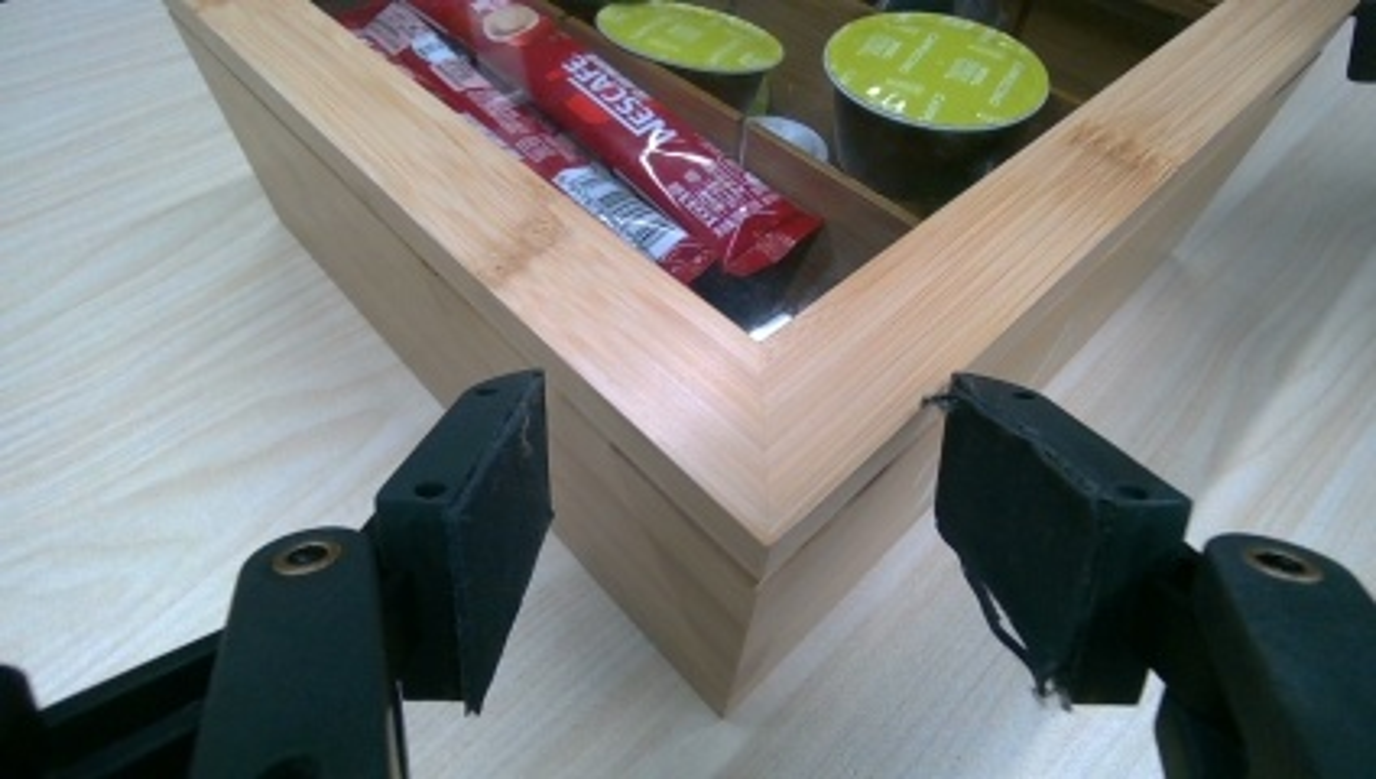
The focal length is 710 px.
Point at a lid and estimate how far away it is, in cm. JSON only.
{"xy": [929, 69], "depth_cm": 16.4}
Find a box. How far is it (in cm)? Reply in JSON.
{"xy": [741, 446], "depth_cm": 9.6}
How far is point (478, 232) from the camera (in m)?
0.12
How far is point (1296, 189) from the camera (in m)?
0.28
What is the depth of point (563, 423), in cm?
10.8
